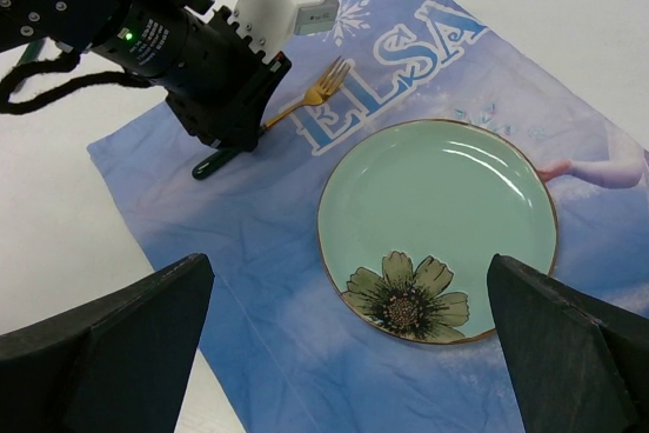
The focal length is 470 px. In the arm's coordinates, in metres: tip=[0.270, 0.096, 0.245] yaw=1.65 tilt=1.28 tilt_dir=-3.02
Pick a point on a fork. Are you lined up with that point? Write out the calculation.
Fork: pixel (315, 94)
Spot straight below the gripper: (393, 346)
Error right in the picture ≈ -0.071 m
Error up in the picture ≈ 0.248 m
Picture right, in the arm's axes = (cos(yaw), sin(yaw)) = (cos(1.65), sin(1.65)) = (-0.079, 0.997)
Picture up, in the arm's axes = (-sin(yaw), cos(yaw)) = (-0.997, -0.079)
Move = error right * picture right + error up * picture up = -0.071 * (-0.079, 0.997) + 0.248 * (-0.997, -0.079) = (-0.242, -0.090) m
Goal = tip + move = (0.270, 0.096) + (-0.242, -0.090) = (0.028, 0.006) m
Length of the move = sqrt((-0.242)^2 + (-0.090)^2) = 0.258 m
Lined up (within 0.02 m)? 0.258 >= 0.02, so no
